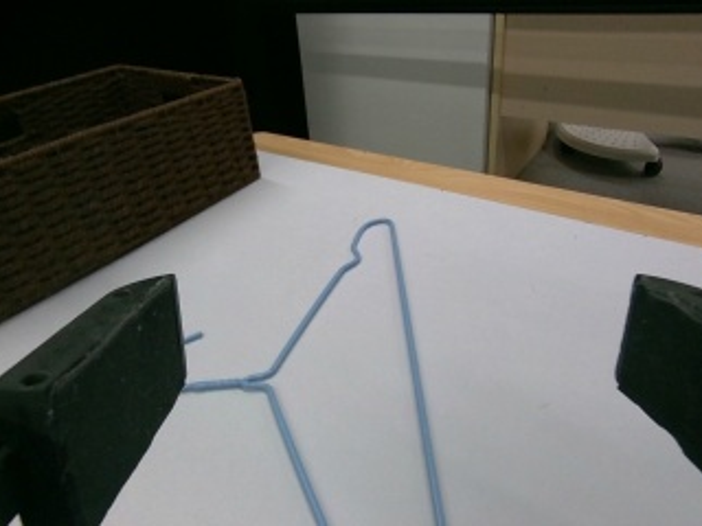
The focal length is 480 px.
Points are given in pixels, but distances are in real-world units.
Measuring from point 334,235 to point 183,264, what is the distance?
0.15 meters

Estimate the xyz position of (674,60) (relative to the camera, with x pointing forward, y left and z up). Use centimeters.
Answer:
(116.4, -80.4, 50.4)

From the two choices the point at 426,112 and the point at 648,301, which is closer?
the point at 648,301

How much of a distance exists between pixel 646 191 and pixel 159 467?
1.77 metres

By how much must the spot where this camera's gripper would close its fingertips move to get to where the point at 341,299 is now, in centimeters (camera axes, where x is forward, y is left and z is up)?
(27.3, 1.8, -2.3)

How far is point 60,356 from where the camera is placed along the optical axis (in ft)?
0.22

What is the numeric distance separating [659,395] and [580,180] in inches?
72.60

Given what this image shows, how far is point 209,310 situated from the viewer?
1.283ft

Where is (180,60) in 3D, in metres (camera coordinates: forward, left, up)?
(1.303, 0.464, 0.555)

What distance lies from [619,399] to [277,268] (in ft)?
0.92

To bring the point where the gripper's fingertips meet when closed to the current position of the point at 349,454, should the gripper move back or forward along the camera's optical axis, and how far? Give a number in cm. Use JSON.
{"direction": "forward", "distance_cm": 15.8}

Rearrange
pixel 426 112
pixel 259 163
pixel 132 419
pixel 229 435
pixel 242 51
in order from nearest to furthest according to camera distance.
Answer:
pixel 132 419
pixel 229 435
pixel 259 163
pixel 242 51
pixel 426 112

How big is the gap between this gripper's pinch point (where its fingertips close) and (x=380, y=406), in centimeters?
20.0

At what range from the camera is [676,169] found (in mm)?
1701

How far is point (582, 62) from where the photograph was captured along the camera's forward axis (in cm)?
128.3

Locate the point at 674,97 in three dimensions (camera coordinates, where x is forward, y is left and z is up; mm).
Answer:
(1207, -834, 427)

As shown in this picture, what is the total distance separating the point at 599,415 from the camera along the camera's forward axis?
272 millimetres

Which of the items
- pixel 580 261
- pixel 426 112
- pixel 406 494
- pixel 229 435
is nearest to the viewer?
pixel 406 494

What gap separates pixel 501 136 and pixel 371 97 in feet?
1.57

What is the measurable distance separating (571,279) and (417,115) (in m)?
1.37

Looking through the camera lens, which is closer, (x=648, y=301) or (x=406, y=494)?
(x=648, y=301)

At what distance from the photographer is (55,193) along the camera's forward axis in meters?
0.41

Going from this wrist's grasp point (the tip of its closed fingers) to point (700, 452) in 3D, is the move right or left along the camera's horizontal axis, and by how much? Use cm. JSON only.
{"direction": "right", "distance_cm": 4.7}

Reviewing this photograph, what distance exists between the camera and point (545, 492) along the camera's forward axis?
0.788 feet

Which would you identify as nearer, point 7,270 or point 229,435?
point 229,435

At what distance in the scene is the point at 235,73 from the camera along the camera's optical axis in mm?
1448

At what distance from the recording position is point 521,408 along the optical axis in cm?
28.2
